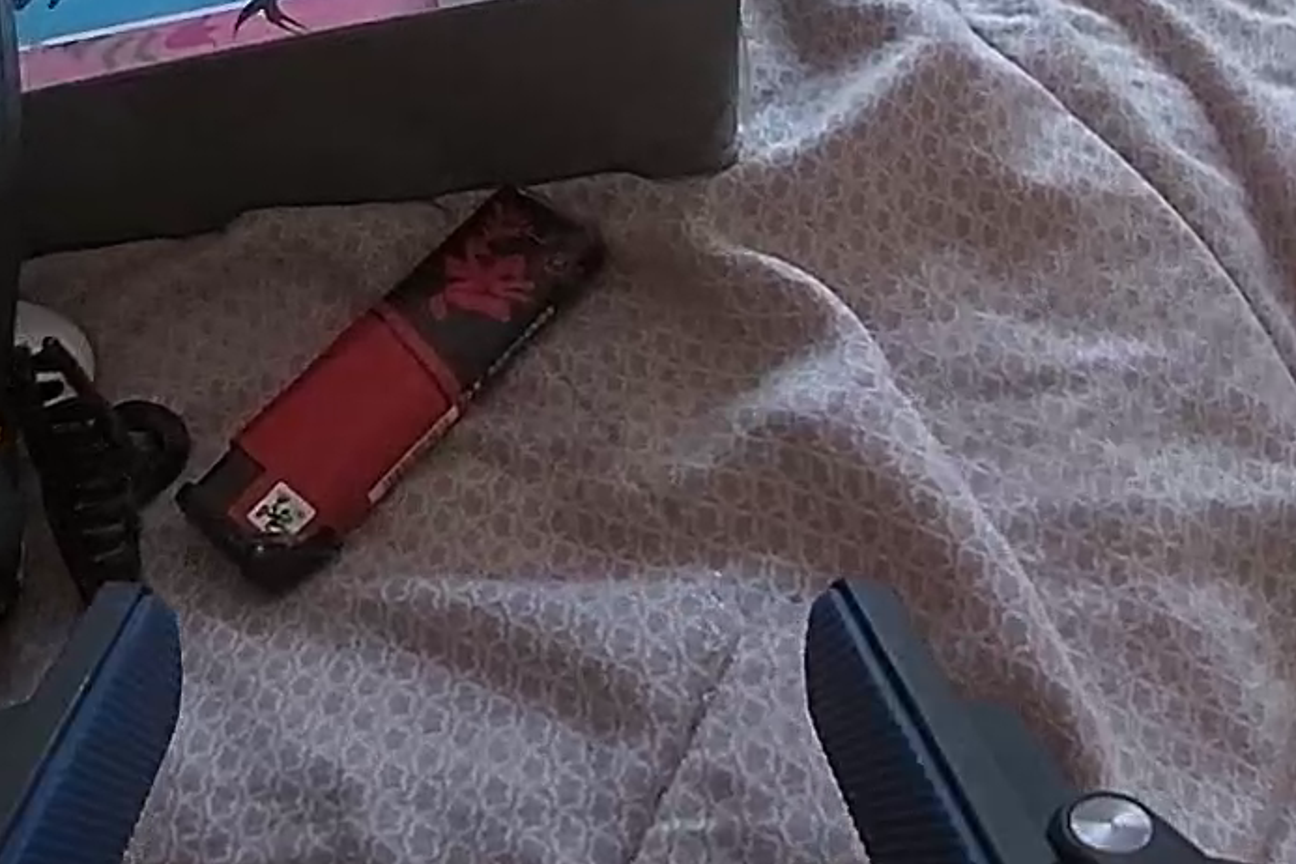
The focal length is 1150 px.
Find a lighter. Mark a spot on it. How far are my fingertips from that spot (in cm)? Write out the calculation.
Where the fingertips would meet: pixel (509, 616), depth ≈ 12.9 cm
Lighter: pixel (393, 386), depth ≈ 17.9 cm
Ahead = object depth - fingertip depth = 17.9 - 12.9 = 5.0 cm
Right of the fingertips ≈ -1.8 cm
Down from the fingertips ≈ -2.3 cm
Total distance = sqrt(ahead^2 + right^2 + down^2) = sqrt(5.0^2 + (-1.8)^2 + (-2.3)^2) = 5.8 cm
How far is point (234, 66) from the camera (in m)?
0.178
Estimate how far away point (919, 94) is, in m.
0.185
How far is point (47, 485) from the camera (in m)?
0.165
